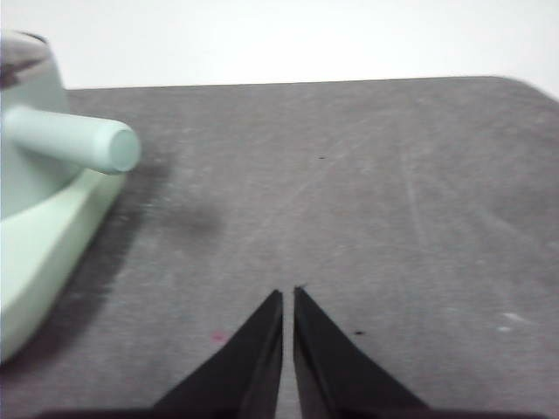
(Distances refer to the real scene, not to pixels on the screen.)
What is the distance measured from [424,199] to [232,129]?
269 mm

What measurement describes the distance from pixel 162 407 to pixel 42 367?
21.8cm

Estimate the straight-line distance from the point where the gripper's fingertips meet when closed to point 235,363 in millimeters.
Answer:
45

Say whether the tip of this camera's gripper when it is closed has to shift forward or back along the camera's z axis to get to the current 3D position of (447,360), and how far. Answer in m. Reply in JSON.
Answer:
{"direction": "forward", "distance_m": 0.113}

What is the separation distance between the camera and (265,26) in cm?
64.1

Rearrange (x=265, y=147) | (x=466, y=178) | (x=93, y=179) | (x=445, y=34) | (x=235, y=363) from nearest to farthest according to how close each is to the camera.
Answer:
(x=235, y=363)
(x=93, y=179)
(x=466, y=178)
(x=265, y=147)
(x=445, y=34)

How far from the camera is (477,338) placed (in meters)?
0.248

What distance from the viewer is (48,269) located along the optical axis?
23.7 cm

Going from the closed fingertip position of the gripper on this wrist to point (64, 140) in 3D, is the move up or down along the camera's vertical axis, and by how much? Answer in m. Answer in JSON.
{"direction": "up", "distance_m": 0.068}

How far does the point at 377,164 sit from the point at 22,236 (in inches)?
13.23

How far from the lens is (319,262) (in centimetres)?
30.8

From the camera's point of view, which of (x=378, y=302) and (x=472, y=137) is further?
(x=472, y=137)

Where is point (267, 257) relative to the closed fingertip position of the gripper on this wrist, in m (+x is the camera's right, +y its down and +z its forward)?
(-0.016, 0.009, 0.190)

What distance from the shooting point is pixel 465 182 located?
1.329 ft

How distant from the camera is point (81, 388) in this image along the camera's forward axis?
0.223m

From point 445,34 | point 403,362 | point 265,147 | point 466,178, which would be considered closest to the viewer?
point 403,362

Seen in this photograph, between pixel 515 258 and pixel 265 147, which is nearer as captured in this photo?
pixel 515 258

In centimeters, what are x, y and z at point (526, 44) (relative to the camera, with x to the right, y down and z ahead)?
(39.8, -27.3, 65.5)

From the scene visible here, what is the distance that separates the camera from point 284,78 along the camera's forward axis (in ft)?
2.250

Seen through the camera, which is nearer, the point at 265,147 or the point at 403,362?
the point at 403,362

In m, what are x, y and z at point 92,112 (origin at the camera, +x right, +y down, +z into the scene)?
(-0.286, -0.142, 0.583)

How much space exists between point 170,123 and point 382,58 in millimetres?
371

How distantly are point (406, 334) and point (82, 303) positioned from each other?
0.220 m

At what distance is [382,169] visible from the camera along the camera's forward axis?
1.406ft

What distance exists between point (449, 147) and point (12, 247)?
440 millimetres

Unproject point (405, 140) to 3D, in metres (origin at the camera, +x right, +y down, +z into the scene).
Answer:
(0.148, -0.085, 0.490)

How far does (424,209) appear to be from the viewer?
1.203ft
